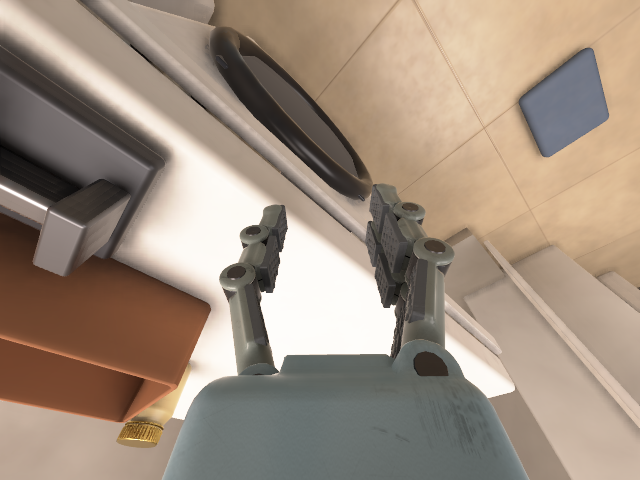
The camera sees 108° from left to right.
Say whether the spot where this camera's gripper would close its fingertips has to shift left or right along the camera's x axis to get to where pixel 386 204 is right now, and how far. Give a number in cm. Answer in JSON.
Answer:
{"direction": "right", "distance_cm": 2.9}

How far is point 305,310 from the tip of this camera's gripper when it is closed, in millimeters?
176

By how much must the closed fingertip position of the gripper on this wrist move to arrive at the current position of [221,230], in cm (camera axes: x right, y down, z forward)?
(-9.5, 0.2, 6.9)

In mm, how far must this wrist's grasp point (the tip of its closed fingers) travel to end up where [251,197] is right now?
83

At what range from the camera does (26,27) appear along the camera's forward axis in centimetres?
13.0

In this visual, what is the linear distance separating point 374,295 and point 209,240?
0.187m

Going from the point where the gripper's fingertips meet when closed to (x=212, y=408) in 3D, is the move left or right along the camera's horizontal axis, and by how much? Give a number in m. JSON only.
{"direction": "left", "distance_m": 0.027}

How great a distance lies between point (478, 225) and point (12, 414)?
7.160 ft

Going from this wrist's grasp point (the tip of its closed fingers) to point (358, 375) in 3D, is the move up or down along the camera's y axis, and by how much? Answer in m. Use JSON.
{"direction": "down", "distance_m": 0.043}

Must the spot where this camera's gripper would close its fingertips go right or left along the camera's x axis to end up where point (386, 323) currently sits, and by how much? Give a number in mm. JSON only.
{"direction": "right", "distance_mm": 83}

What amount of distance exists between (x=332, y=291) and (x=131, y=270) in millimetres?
211

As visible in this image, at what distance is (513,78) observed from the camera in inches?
35.70

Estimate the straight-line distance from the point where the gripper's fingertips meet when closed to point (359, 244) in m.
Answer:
0.151

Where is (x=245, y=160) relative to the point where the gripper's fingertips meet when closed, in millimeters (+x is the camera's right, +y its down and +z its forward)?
(-71, -60, 60)

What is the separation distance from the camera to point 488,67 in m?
0.886

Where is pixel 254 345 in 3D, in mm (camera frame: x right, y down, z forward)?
(-22, 35, 77)

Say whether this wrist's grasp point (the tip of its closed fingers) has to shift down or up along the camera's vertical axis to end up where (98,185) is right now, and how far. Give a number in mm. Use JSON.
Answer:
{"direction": "up", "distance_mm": 25}

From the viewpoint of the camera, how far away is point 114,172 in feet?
0.512

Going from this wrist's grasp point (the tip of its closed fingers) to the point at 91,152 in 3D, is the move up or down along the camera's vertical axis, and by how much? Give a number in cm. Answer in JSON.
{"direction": "up", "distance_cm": 4.5}

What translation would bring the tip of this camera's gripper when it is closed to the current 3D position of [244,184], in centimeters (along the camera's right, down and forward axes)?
(-6.6, -3.5, 4.4)
